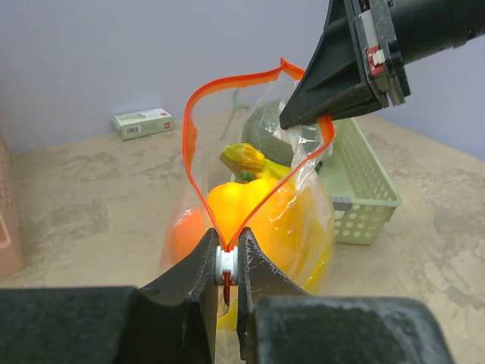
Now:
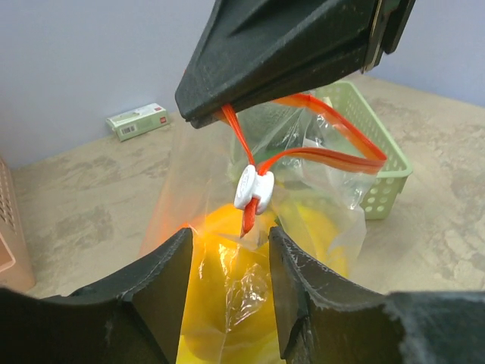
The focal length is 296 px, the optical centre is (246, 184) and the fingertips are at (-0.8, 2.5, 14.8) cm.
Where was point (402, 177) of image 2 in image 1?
[391, 206]
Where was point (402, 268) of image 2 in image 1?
[382, 292]
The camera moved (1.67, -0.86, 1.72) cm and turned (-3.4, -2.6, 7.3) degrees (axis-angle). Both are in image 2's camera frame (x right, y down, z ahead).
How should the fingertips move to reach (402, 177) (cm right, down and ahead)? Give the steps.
In image 1: (391, 206)
Lens distortion: small
Without the rotation = (391, 206) rotated by (3.4, 2.6, -7.3) degrees = (408, 169)
Shift in y = 169 - 177 = -8 px, too small to triangulate
Estimated depth ≈ 31.7 cm
Right of the camera ≈ 16.9 cm
Down from the camera ≈ -0.8 cm
Offset = (right, down, depth) - fingertips = (16.9, -0.8, 31.7) - (-0.8, 2.5, 14.8) = (17.7, -3.3, 16.9) cm
Between the fingers? no
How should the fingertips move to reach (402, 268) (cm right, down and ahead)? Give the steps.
In image 1: (382, 292)
Lens distortion: small
Without the rotation = (382, 292) rotated by (3.4, 2.6, -7.3) degrees = (408, 256)
Shift in y = 256 - 268 = -12 px
Pixels from centre = 256 - 184 = 72 px
Depth = (focal length · move down - pixels from centre · move ahead) / shift = (296 · (-0.86) - 72 · 1.72) / (-12) = (-254.56 - 123.84) / (-12) = -378.4 / (-12) = 31.5 cm
Right of the camera ≈ 16.7 cm
Down from the camera ≈ 9.1 cm
Offset = (right, down, depth) - fingertips = (16.7, 9.1, 31.5) - (-0.8, 2.5, 14.8) = (17.5, 6.6, 16.7) cm
Between the fingers? no
